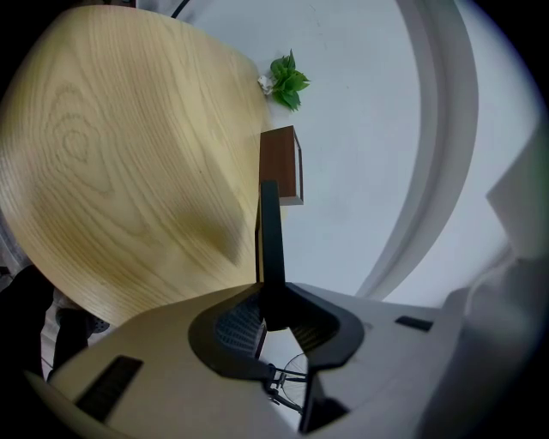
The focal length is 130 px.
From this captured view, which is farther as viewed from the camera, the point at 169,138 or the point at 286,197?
the point at 286,197

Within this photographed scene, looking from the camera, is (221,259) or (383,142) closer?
(221,259)

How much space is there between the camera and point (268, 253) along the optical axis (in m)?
0.098

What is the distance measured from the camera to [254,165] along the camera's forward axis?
0.318 m

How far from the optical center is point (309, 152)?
49.0 cm

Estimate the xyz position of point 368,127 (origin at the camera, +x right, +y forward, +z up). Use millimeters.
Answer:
(356, 362, 349)

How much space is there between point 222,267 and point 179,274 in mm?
83

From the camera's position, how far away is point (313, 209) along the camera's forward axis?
66.7cm

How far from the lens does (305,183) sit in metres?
0.585

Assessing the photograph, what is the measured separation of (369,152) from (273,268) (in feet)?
1.942

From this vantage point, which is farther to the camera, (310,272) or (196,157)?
(310,272)

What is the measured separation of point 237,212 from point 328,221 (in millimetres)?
577

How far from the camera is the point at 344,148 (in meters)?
0.443

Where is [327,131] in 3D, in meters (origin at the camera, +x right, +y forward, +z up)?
(0.204, 0.420, 0.338)

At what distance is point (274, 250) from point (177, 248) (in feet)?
0.418

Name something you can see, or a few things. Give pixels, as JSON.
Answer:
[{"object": "table", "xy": [129, 171]}]

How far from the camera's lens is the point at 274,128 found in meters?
0.454

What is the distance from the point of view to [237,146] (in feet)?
0.817
